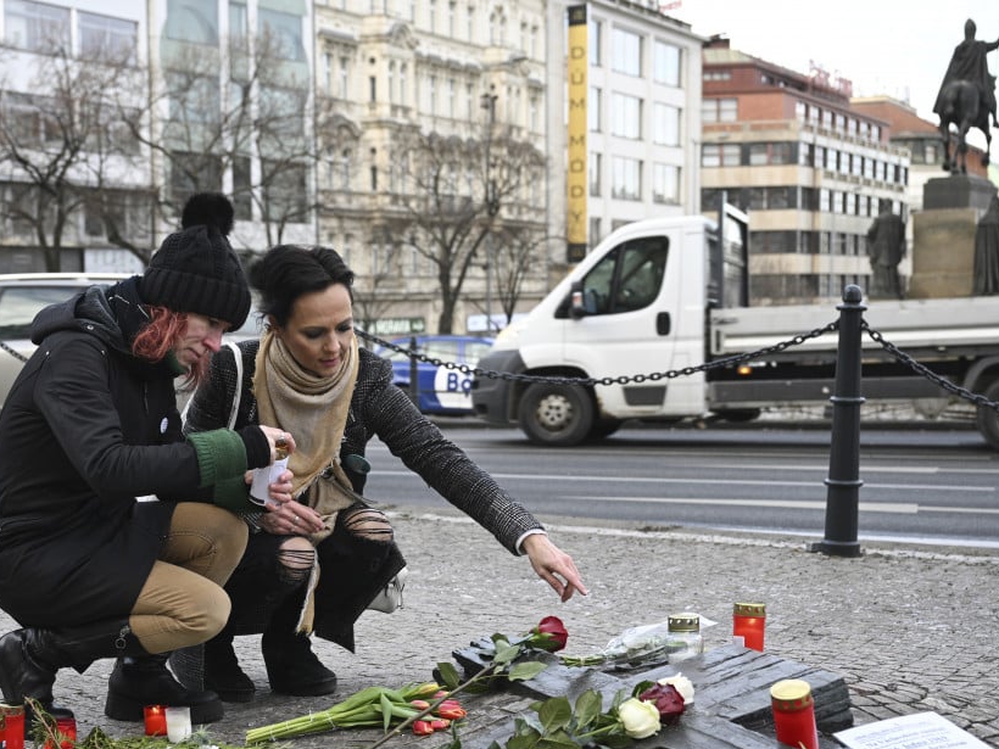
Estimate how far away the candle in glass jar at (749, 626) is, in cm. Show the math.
Edges: (749, 602), (749, 648)
True size: about 14.8 cm
Apparent size = 648 - 602 = 46 px
Focal length: about 1490 px
Distance = focal length * true size / apparent size = 1490 * 14.8 / 46 = 479.4 cm
